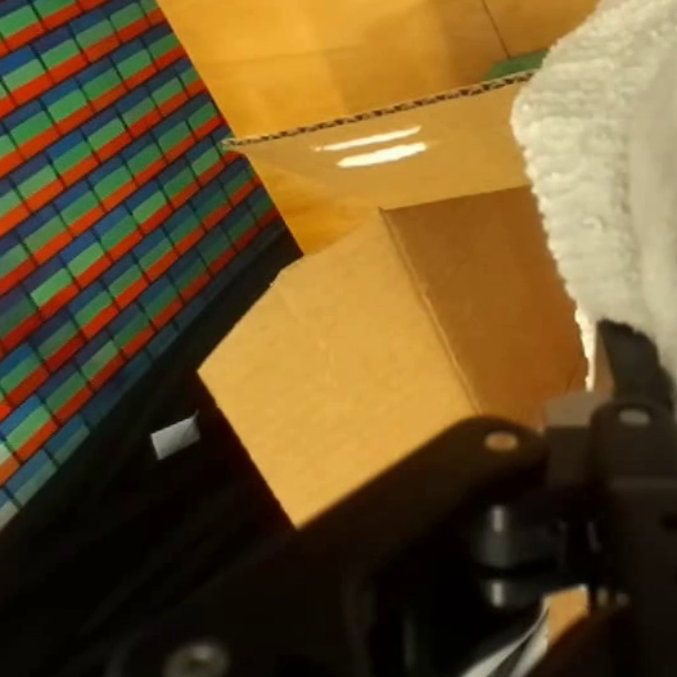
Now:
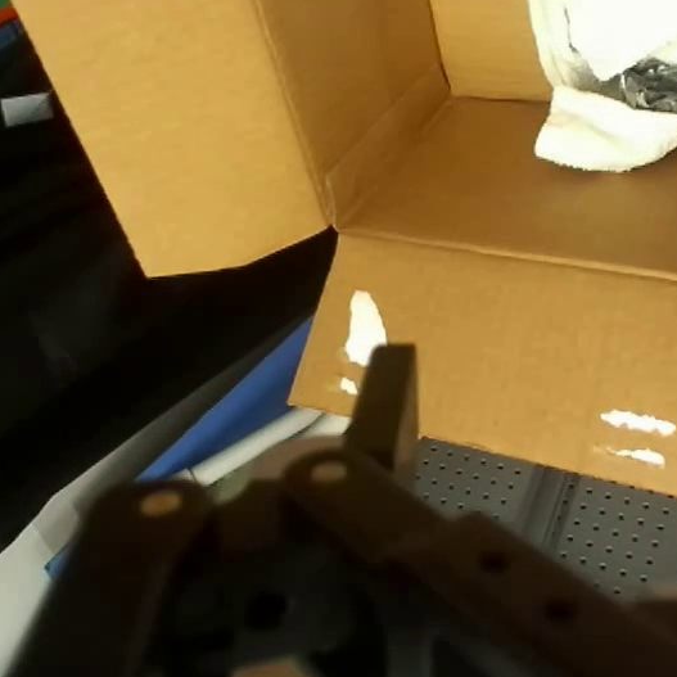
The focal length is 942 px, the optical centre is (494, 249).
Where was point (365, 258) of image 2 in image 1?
hidden
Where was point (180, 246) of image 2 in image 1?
hidden
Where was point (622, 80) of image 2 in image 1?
out of view
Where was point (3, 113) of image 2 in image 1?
[154, 447]
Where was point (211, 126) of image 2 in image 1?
hidden
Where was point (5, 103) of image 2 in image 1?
[155, 437]
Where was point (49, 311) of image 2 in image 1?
hidden
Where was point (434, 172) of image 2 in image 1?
hidden
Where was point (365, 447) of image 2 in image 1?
on the gripper
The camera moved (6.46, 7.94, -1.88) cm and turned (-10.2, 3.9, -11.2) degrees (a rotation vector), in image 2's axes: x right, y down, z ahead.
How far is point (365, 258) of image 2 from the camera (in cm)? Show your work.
Same point in image 1: hidden, so can't triangulate
Depth by eye ~ 55.2 cm
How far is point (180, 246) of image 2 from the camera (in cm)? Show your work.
Same point in image 1: hidden, so can't triangulate
Depth by eye ~ 51.9 cm
